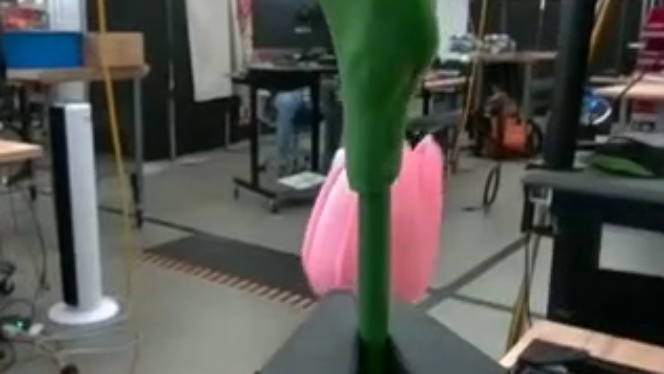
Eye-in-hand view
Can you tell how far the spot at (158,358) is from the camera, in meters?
2.518 meters
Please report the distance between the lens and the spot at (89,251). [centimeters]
279.0 centimeters
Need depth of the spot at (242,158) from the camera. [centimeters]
583.8 centimeters
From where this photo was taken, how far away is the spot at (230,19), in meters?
5.839 meters
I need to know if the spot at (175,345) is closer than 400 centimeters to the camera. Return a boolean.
true
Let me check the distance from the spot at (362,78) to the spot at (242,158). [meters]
5.813 meters
